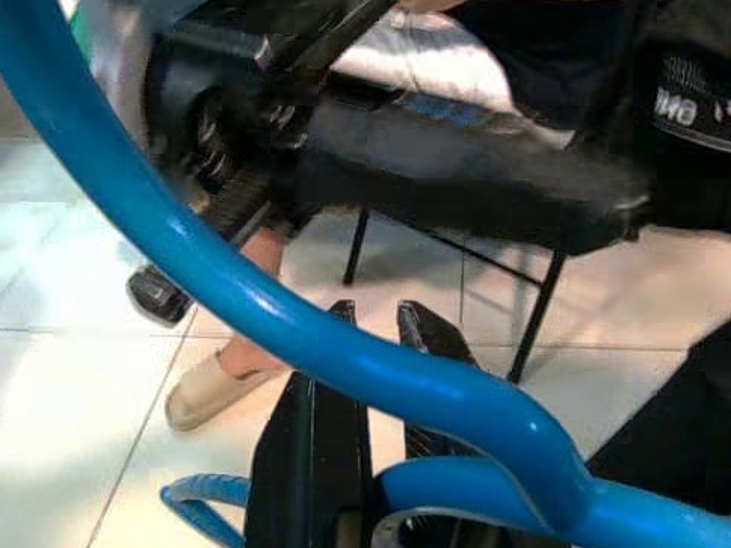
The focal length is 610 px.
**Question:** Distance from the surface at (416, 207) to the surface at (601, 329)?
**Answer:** 0.90 m

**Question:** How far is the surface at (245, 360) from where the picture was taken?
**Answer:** 0.83 m

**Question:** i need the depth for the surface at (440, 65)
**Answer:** 0.71 m

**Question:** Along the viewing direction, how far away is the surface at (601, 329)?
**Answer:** 0.94 m

